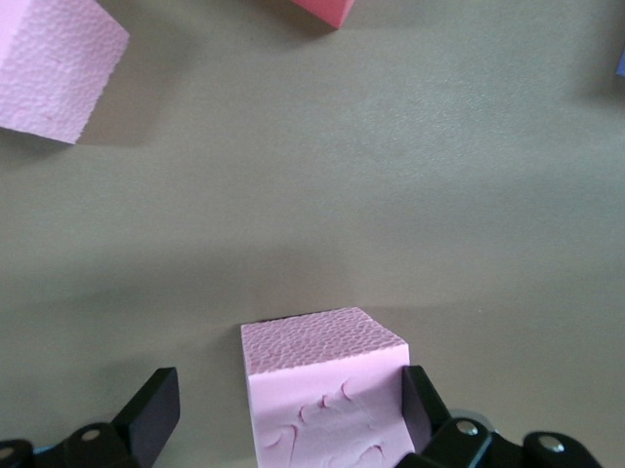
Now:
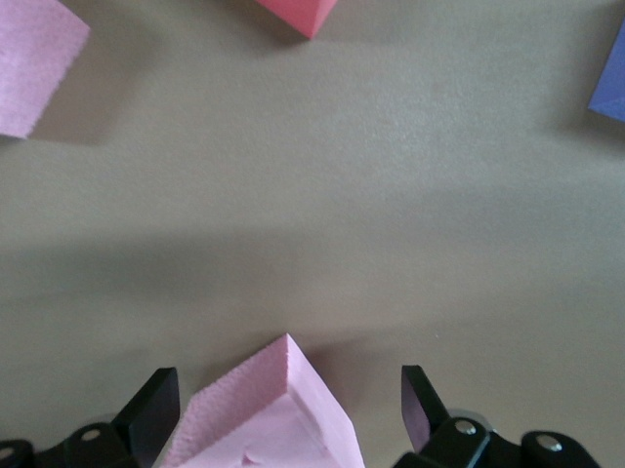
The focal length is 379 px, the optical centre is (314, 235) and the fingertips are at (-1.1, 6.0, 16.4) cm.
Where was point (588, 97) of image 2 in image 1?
[615, 62]
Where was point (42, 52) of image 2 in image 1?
[90, 59]
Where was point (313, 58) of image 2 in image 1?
[342, 46]
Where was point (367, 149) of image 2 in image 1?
[399, 131]
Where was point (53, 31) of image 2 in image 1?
[100, 39]
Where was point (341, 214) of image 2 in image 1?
[378, 196]
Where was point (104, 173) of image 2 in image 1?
[148, 172]
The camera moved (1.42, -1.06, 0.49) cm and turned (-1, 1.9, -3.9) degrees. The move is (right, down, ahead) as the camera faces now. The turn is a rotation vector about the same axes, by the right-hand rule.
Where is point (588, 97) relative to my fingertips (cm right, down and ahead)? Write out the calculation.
Match in image 1: (615, 62)
Lens distortion: small
With the camera's turn undone = (615, 62) rotated by (1, -1.9, 3.9) degrees = (608, 79)
Disparity in x = 608 - 588 = 20 px
Pixels from centre = 608 - 314 = 294 px
Depth = (focal length * move right - pixels from centre * move ahead) / disparity = (379 * 1.42 - 294 * 0.49) / 20 = (538.18 - 144.06) / 20 = 394.12 / 20 = 19.7 cm
Right of the camera: about 14.4 cm
Down from the camera: about -7.3 cm
Offset = (right, down, depth) - fingertips = (14.4, -7.3, 19.7) - (-1.1, 6.0, 16.4) = (15.5, -13.3, 3.3) cm
Between the fingers? no
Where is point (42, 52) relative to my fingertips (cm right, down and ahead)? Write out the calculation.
Match in image 1: (90, 59)
Lens distortion: small
With the camera's turn undone = (90, 59) rotated by (1, -1.9, 3.9) degrees = (84, 31)
Disparity in x = 84 - 42 = 42 px
Pixels from centre = 84 - 314 = -230 px
Depth = (focal length * move right - pixels from centre * move ahead) / disparity = (379 * 1.42 - (-230) * 0.49) / 42 = (538.18 - (-112.7)) / 42 = 650.88 / 42 = 15.5 cm
Right of the camera: about -11.3 cm
Down from the camera: about -7.6 cm
Offset = (right, down, depth) - fingertips = (-11.3, -7.6, 15.5) - (-1.1, 6.0, 16.4) = (-10.2, -13.6, -0.9) cm
Between the fingers? no
